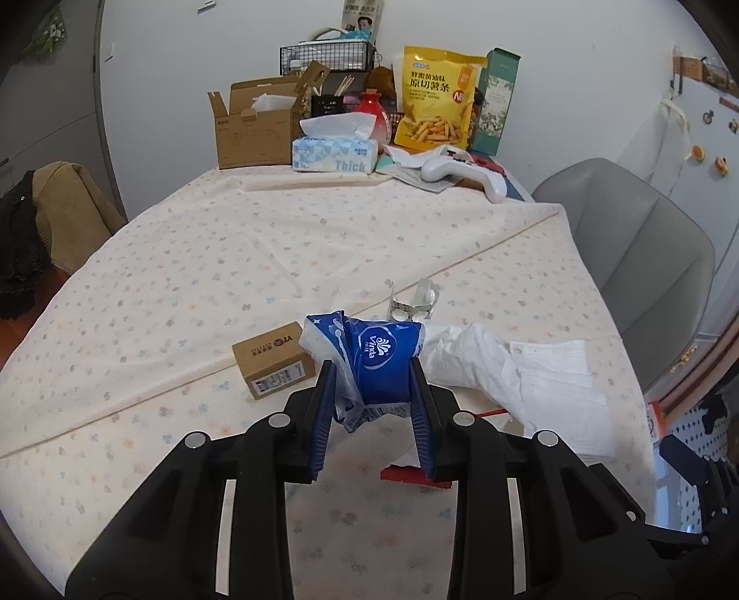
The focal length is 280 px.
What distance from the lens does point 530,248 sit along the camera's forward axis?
1.106ft

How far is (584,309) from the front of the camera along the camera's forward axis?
257mm

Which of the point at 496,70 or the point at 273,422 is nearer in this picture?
the point at 273,422

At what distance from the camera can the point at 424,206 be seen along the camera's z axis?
38.2 cm

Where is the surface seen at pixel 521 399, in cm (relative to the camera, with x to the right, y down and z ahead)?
(9.6, 6.5, 15.3)

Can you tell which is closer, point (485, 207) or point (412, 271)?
point (412, 271)

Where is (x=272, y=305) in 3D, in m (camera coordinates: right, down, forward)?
(-0.079, 0.008, 0.225)

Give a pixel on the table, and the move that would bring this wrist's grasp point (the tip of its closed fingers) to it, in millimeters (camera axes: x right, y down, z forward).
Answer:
[195,259], offset (-188, -74, 134)

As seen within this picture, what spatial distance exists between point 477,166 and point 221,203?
421 mm

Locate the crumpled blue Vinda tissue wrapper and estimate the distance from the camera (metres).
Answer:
[378, 360], 0.120 metres

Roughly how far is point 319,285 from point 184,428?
16.0 cm

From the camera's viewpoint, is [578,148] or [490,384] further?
[578,148]

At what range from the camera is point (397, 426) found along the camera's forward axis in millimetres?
162

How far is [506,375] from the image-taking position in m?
0.16

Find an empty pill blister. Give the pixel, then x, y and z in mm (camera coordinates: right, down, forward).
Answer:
(416, 308), at (31, 8, 187)

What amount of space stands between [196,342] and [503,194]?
1.542ft

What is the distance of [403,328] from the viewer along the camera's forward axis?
0.13 m

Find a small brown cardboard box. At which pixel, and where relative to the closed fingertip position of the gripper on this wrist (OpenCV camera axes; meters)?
(272,365), offset (-0.055, 0.005, 0.022)

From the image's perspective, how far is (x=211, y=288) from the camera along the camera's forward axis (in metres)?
0.23

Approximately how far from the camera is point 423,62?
51.2cm

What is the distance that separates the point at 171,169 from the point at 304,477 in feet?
4.61
